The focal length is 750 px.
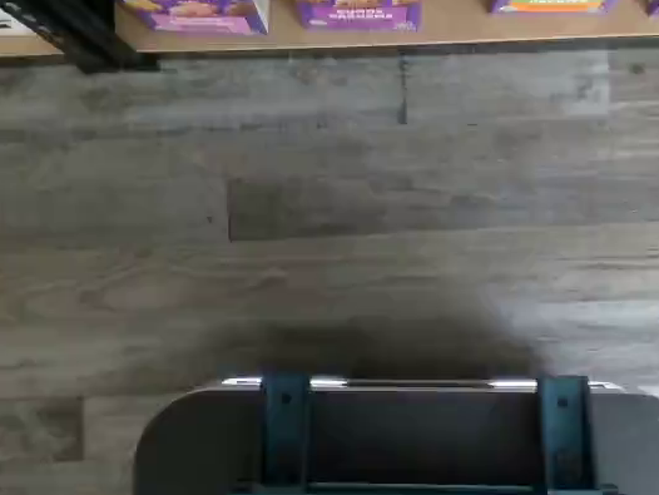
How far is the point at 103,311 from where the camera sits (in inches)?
39.64

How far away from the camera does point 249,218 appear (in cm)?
99.8

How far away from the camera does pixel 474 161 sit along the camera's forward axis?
979 mm

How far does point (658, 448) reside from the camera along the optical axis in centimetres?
63.4

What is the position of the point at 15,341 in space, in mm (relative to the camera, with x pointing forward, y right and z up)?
(1014, -410, -124)

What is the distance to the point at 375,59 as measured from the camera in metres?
0.997

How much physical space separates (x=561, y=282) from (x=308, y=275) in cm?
32.8

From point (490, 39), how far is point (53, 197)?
595 millimetres

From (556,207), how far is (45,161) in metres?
0.670

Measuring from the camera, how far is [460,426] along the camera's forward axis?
0.646 metres

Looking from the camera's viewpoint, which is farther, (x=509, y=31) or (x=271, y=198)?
(x=271, y=198)

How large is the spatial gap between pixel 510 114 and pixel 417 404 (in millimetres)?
478

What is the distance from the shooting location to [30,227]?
1.020 meters

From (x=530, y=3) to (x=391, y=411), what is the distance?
0.504 metres

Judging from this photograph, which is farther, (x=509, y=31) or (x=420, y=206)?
(x=420, y=206)

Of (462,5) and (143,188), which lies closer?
(462,5)

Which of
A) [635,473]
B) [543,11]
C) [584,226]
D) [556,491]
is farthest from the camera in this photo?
[584,226]

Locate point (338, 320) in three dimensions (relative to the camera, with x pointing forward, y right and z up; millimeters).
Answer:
(980, 12, -95)

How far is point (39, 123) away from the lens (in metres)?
1.027

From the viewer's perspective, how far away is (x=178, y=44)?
3.095 feet

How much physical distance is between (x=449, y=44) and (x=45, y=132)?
0.536 m

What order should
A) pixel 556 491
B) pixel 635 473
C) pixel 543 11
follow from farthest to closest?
pixel 543 11 → pixel 635 473 → pixel 556 491

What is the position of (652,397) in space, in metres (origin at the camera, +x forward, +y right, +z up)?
(0.639, 0.279, -0.130)
